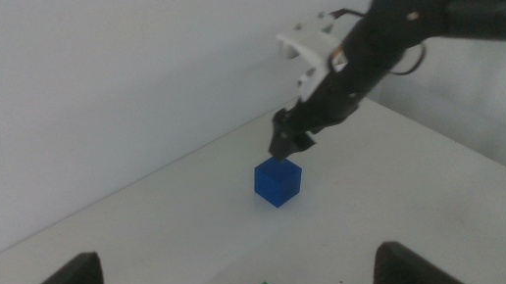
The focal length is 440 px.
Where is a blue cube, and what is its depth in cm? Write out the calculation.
Position in the image: (278, 173)
Edge pixels: (255, 180), (299, 185)
Size in the image = √((299 − 255)² + (185 − 180)²) = 44 px
Physical size ≈ 6.9 cm
Distance from the camera = focal length × physical size ÷ size in the image = 440 × 6.9 ÷ 44 = 69.0 cm
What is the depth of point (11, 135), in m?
0.56
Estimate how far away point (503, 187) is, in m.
0.68
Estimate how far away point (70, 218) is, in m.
0.70
